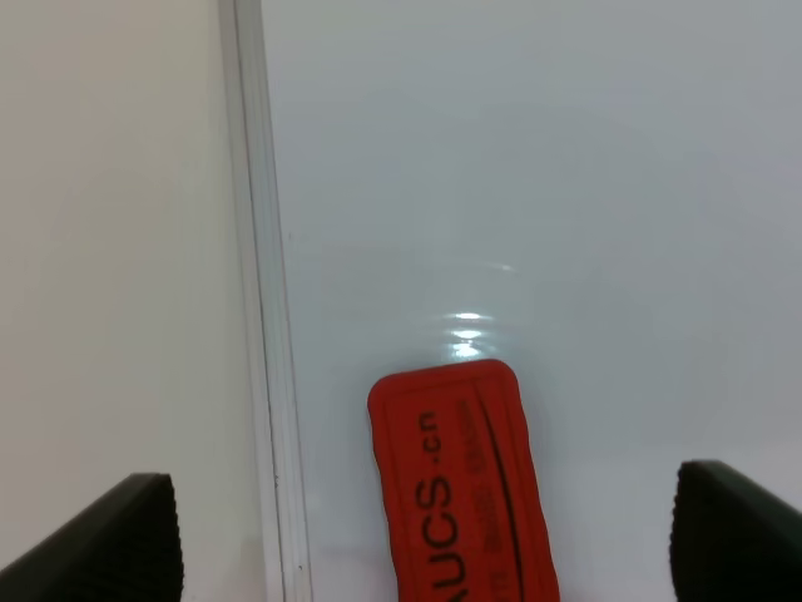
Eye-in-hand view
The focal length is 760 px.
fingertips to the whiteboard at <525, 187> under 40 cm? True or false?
true
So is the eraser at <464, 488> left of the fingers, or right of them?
Relative to the end effector, the eraser at <464, 488> falls on the right.
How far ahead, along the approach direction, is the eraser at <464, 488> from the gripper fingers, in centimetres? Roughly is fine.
Along the gripper's pointing direction, the eraser at <464, 488> lies ahead of the fingertips by 12 cm.
